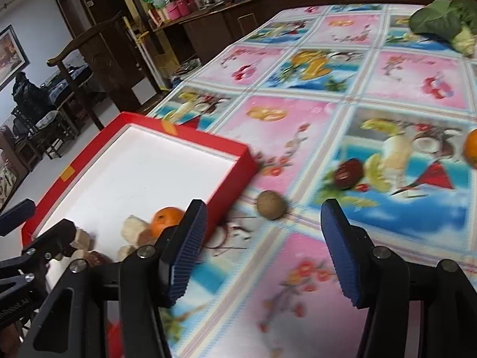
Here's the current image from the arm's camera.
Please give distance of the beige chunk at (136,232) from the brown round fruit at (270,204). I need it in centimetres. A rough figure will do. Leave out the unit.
11
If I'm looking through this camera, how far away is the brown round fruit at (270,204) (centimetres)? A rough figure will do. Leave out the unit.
17
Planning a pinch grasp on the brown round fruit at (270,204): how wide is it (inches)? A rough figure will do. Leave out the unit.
1
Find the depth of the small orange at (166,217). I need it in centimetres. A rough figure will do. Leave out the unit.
17
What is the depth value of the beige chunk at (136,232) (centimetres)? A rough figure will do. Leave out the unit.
17
